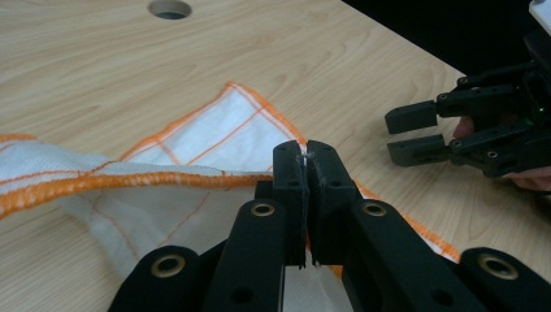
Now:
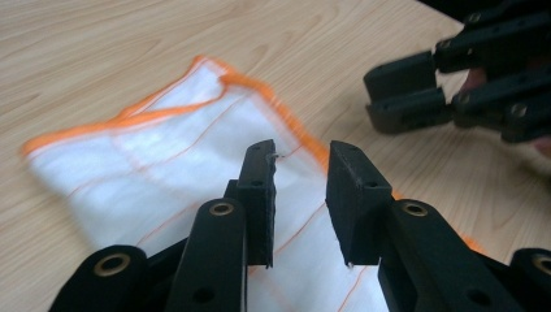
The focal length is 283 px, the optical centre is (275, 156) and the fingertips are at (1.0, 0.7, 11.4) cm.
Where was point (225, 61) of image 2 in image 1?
[251, 87]
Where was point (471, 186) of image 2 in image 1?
[454, 204]
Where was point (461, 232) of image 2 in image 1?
[444, 239]
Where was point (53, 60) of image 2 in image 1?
[108, 77]
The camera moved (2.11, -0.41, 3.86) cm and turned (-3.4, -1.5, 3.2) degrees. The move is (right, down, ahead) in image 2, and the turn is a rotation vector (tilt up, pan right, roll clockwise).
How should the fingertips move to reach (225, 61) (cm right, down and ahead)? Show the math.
Match in image 1: (251, 87)
Lens distortion: small
With the camera's turn undone = (251, 87) rotated by (3.4, 1.5, -3.2) degrees = (254, 70)
Parallax in x = 254 - 225 = 29 px
Pixels from centre = 254 - 275 = -21 px
Depth = (focal length * move right - pixels from centre * move ahead) / parallax = (283 * 2.11 - (-21) * 3.86) / 29 = (597.13 - (-81.06)) / 29 = 678.19 / 29 = 23.4 cm
Right of the camera = (x - centre x) * depth / focal length = (225 - 275) * 23.4 / 283 = -4.1 cm
Down from the camera = (y - centre y) * depth / focal length = (61 - 156) * 23.4 / 283 = -7.9 cm
From the fingertips = (right, down, depth) - fingertips = (-4.1, -7.9, 23.4) - (1.0, 0.7, 11.4) = (-5.1, -8.6, 12.0) cm
Between the fingers? no
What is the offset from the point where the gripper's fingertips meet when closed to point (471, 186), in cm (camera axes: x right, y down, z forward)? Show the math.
Match in image 1: (454, 204)
Lens distortion: small
With the camera's turn undone = (454, 204) rotated by (3.4, 1.5, -3.2) degrees = (465, 177)
Parallax in y = 177 - 186 = -9 px, too small to triangulate
Depth ≈ 19.9 cm
Right of the camera = (x - centre x) * depth / focal length = (471 - 275) * 19.9 / 283 = 13.8 cm
Down from the camera = (y - centre y) * depth / focal length = (186 - 156) * 19.9 / 283 = 2.1 cm
From the fingertips = (right, down, depth) - fingertips = (13.8, 2.1, 19.9) - (1.0, 0.7, 11.4) = (12.8, 1.4, 8.5) cm
Between the fingers? no
